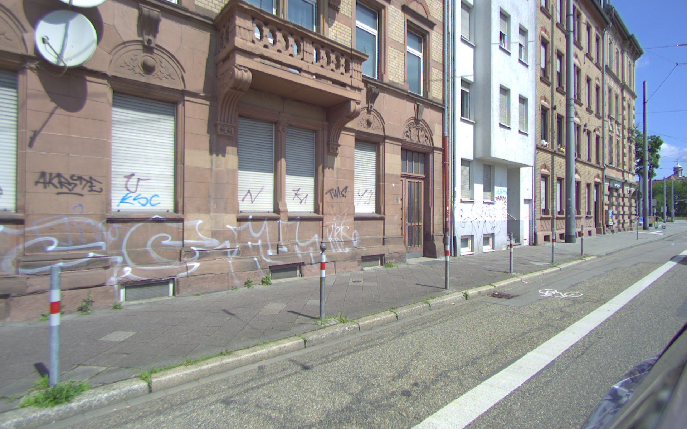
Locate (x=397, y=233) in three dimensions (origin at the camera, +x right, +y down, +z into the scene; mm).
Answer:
(1662, 628, 10090)

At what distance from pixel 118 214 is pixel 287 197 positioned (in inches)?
132

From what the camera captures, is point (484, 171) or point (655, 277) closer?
point (655, 277)

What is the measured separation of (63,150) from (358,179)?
629cm

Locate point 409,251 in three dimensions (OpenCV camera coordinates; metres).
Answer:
(2.21, 1.22, 11.05)

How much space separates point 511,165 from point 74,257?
51.4 ft

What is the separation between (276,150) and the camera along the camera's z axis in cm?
776

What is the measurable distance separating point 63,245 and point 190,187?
2.01 metres

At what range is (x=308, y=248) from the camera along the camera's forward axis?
26.5ft

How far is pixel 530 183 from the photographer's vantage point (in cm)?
1625

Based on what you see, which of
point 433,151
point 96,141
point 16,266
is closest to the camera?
point 16,266

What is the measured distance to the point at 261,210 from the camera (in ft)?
24.9

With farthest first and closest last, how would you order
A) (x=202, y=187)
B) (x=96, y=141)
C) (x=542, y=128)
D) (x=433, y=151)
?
(x=542, y=128) → (x=433, y=151) → (x=202, y=187) → (x=96, y=141)

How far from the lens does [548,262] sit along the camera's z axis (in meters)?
10.9

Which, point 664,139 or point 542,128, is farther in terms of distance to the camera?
point 664,139

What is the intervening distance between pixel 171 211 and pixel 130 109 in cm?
178

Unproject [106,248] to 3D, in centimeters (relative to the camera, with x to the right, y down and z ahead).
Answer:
(-362, 58, 552)

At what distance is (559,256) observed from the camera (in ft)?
40.4

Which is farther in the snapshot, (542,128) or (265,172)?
(542,128)

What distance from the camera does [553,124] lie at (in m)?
18.3

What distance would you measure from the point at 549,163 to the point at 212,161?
17.2 metres

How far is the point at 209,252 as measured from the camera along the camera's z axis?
652cm

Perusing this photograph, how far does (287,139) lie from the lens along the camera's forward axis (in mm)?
8063
